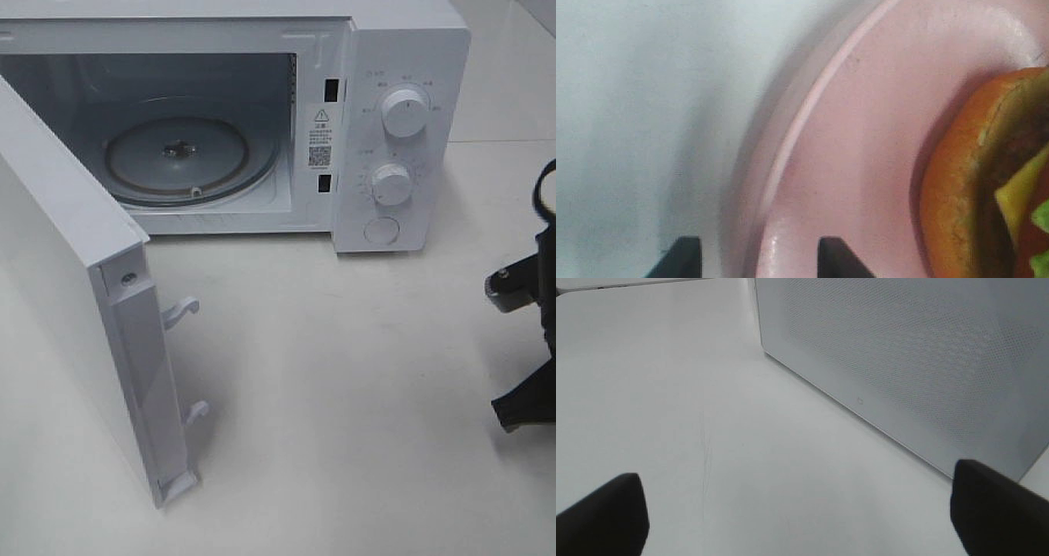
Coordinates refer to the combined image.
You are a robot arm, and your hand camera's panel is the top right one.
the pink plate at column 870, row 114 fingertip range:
8.0cm.
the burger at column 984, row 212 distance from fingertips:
8.7cm.
